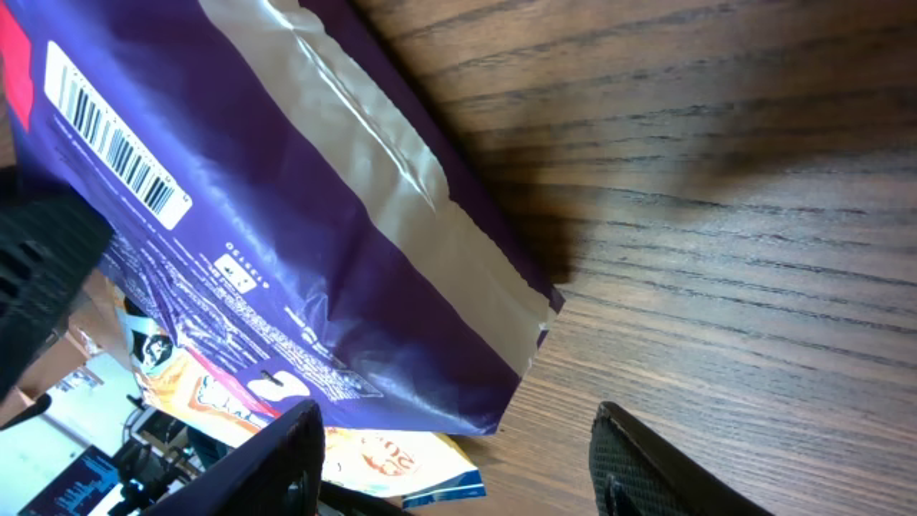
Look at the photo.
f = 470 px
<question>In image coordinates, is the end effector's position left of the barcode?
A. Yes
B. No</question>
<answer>B. No</answer>
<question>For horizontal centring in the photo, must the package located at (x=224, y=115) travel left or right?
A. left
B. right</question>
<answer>B. right</answer>
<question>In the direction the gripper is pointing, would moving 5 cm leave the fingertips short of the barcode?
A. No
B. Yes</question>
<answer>A. No</answer>
